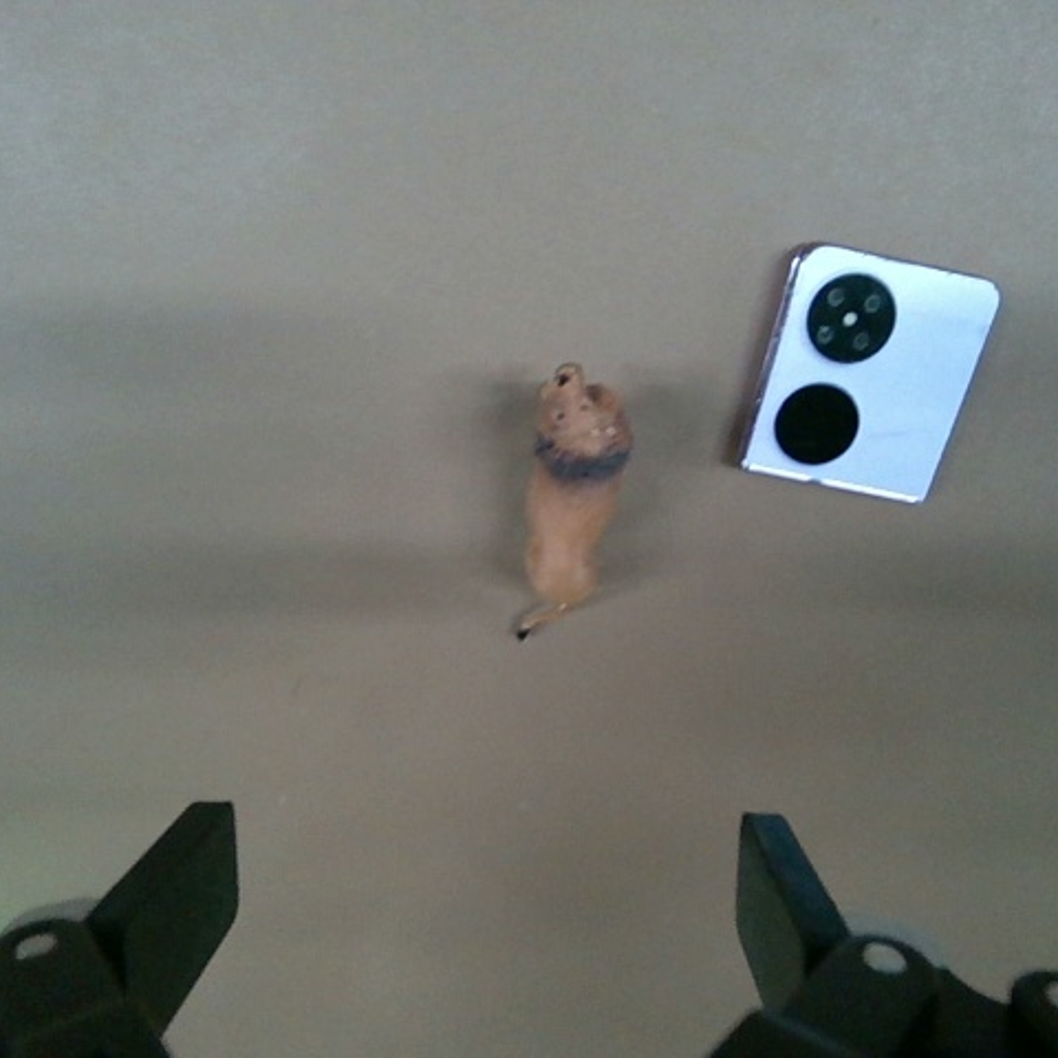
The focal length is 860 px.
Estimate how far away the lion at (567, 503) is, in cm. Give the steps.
Actual size ≈ 3.0 cm
Edges: (525, 498), (612, 509)
Apparent size = √((612 − 525)² + (509 − 498)²) = 88 px
Depth = focal length × actual size / apparent size = 860 × 3.0 / 88 = 29.3 cm
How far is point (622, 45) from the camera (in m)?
0.29
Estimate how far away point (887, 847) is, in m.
0.41
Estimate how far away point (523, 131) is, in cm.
29.6
